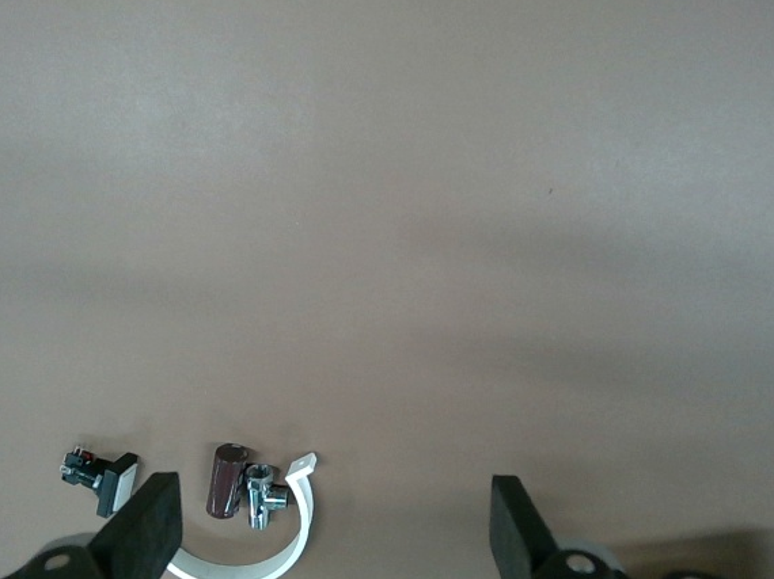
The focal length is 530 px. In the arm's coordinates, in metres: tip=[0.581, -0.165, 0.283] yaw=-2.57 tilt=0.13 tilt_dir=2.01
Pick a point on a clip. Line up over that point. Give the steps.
Clip: pixel (265, 567)
Where the gripper would land: (361, 305)
Offset right in the image ≈ -0.099 m
Offset up in the image ≈ -0.257 m
Image right, in the arm's axes = (cos(yaw), sin(yaw)) = (cos(-2.57), sin(-2.57)) = (-0.841, -0.541)
Image up, in the arm's axes = (-sin(yaw), cos(yaw)) = (0.541, -0.841)
Move = offset right * image right + offset up * image up = -0.099 * (-0.841, -0.541) + (-0.257) * (0.541, -0.841) = (-0.056, 0.270) m
New position = tip + move = (0.581, -0.165) + (-0.056, 0.270) = (0.525, 0.105) m
Distance to move = sqrt((-0.056)^2 + 0.270^2) = 0.276 m
Lined up already (within 0.02 m)? 0.276 >= 0.02, so no
